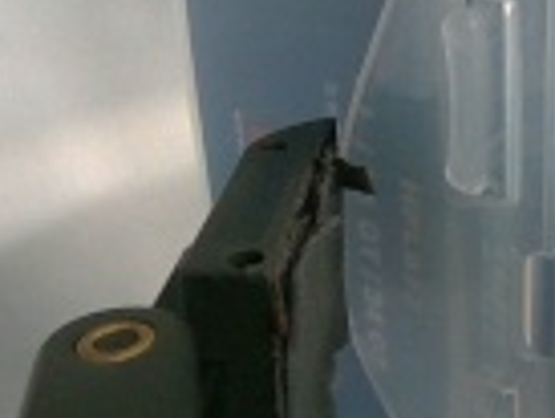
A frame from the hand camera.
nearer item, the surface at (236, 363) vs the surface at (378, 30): surface at (236, 363)
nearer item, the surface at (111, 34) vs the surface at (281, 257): surface at (281, 257)
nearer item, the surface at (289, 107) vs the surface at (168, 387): surface at (168, 387)
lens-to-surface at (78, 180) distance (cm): 16.3
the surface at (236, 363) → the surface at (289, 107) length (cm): 6.5
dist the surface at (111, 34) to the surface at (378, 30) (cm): 9.0
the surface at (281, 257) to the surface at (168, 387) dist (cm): 1.6
